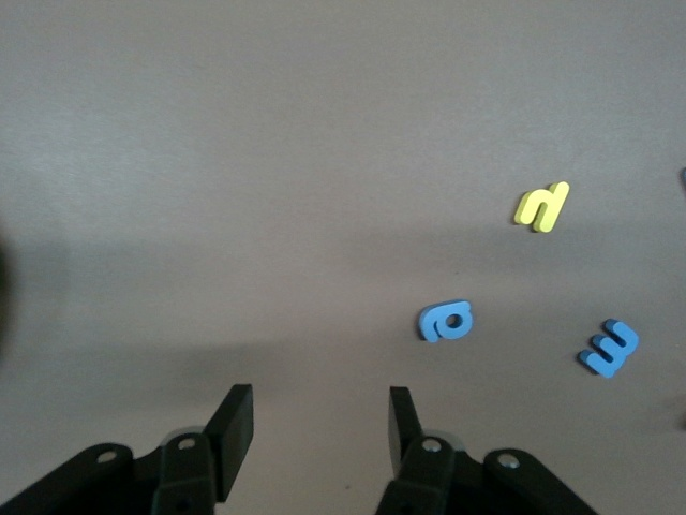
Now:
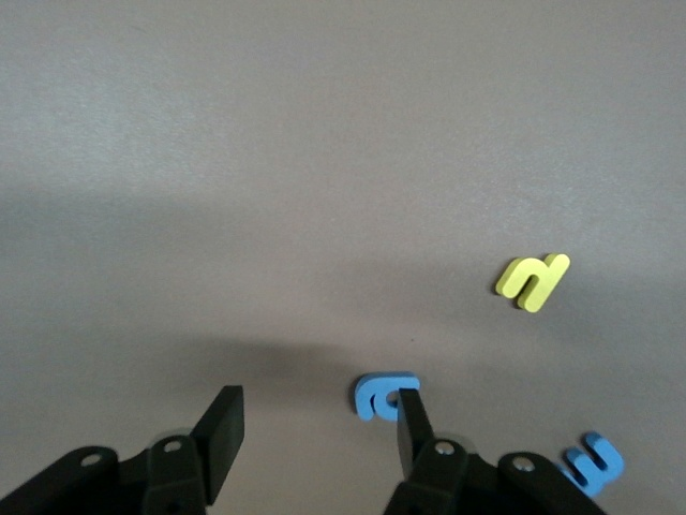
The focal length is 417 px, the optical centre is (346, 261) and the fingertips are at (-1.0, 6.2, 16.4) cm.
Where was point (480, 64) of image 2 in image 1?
[471, 43]
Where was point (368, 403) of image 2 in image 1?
[432, 329]
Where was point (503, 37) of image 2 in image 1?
[485, 18]
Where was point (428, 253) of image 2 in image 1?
[456, 202]
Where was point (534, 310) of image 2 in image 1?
[548, 230]
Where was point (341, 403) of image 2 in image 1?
[409, 335]
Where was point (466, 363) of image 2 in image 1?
[503, 282]
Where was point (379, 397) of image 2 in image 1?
[440, 322]
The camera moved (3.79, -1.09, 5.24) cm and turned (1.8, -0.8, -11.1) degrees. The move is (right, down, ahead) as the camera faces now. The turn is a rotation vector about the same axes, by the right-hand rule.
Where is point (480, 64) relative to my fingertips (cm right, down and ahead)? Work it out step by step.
Same point in image 1: (471, 43)
Lens distortion: small
Without the rotation = (471, 43) rotated by (-1.8, 0.8, 11.1) degrees = (514, 87)
Shift in x = 514 − 480 = 34 px
Pixels from centre = 514 − 346 = 168 px
Depth = (focal length × move right − pixels from centre × move ahead) ÷ shift = (417 × 3.79 − 168 × 5.24) ÷ 34 = (1580.43 − 880.32) ÷ 34 = 700.11 ÷ 34 = 20.6 cm
Right of the camera = (x − centre x) × depth ÷ focal length = (480 − 346) × 20.6 ÷ 417 = 6.6 cm
Down from the camera = (y − centre y) × depth ÷ focal length = (64 − 261) × 20.6 ÷ 417 = -9.7 cm
From the fingertips = (right, down, depth) − fingertips = (6.6, -9.7, 20.6) − (-1.0, 6.2, 16.4) = (7.6, -15.9, 4.2) cm
If I closed now, would that point be between the fingertips? no
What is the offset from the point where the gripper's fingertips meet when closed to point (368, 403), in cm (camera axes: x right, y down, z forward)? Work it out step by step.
Same point in image 1: (432, 329)
Lens distortion: small
Without the rotation = (432, 329) rotated by (-1.8, 0.8, 11.1) degrees = (422, 359)
Shift in x = 422 − 368 = 54 px
Pixels from centre = 422 − 346 = 76 px
Depth = (focal length × move right − pixels from centre × move ahead) ÷ shift = (417 × 3.79 − 76 × 5.24) ÷ 54 = (1580.43 − 398.24) ÷ 54 = 1182.19 ÷ 54 = 21.9 cm
Right of the camera = (x − centre x) × depth ÷ focal length = (368 − 346) × 21.9 ÷ 417 = 1.2 cm
Down from the camera = (y − centre y) × depth ÷ focal length = (403 − 261) × 21.9 ÷ 417 = 7.5 cm
From the fingertips = (right, down, depth) − fingertips = (1.2, 7.5, 21.9) − (-1.0, 6.2, 16.4) = (2.2, 1.3, 5.5) cm
If I closed now, would that point be between the fingertips? no
